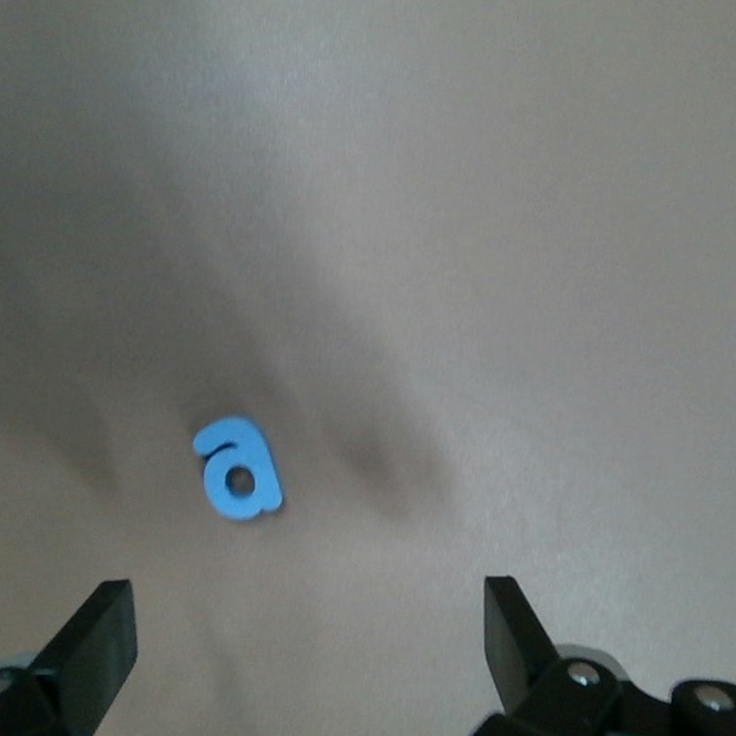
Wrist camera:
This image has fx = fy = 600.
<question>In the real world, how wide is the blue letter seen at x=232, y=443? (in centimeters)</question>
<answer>2.3</answer>
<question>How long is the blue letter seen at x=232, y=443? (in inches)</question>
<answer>1.3</answer>
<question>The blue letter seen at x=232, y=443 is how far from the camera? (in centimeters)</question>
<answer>19.6</answer>
